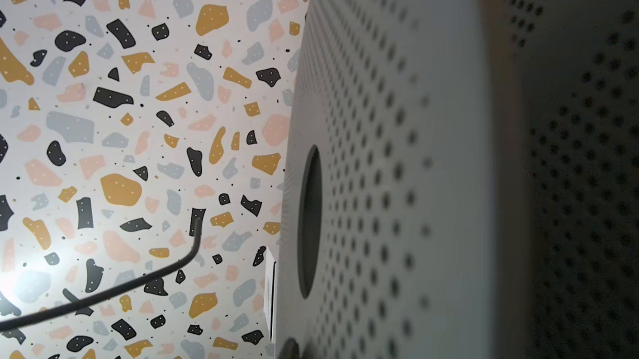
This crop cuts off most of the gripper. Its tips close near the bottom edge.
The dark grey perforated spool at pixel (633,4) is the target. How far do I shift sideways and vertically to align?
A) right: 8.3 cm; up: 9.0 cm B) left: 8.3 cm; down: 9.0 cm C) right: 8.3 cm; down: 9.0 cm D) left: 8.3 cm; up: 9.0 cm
A
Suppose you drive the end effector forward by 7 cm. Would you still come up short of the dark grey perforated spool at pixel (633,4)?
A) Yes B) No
B
